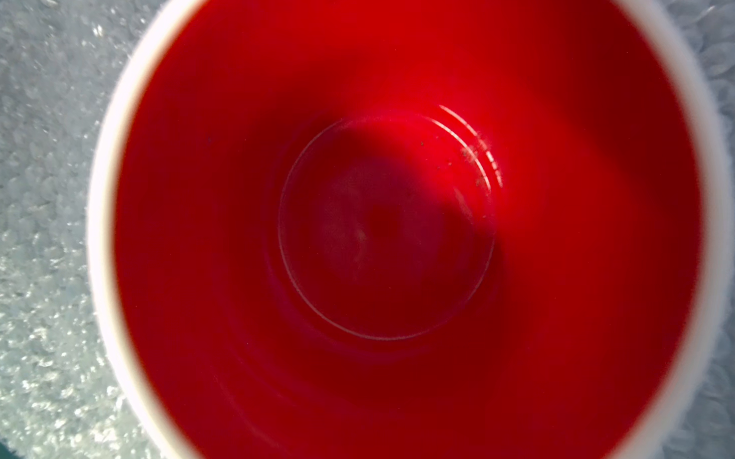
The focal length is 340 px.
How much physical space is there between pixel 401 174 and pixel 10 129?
18.1 cm

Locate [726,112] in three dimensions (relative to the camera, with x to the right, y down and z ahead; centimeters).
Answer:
(12.4, -3.7, 12.2)

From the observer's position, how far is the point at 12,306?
142 mm

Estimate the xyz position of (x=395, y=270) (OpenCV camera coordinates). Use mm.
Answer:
(10, 14, 124)

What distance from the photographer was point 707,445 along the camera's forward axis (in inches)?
4.45

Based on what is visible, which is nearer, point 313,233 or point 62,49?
point 313,233

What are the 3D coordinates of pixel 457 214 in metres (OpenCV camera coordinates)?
(0.032, -0.005, 0.123)

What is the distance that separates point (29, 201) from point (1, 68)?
0.204 ft

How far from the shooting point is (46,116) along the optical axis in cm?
14.9

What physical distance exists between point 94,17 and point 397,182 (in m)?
0.155

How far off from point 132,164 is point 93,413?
0.134 meters

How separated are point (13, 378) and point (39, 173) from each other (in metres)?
0.085

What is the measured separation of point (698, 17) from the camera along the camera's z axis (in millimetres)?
125

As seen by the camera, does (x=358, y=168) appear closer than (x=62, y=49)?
Yes

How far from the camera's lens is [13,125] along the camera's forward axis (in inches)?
5.90

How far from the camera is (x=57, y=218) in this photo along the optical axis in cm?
14.4

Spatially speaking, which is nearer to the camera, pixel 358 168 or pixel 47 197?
pixel 358 168

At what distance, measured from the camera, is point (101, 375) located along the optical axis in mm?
136

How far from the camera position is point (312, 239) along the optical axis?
0.412 feet

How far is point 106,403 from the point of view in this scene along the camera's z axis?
135 millimetres

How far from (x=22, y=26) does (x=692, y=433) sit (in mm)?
311
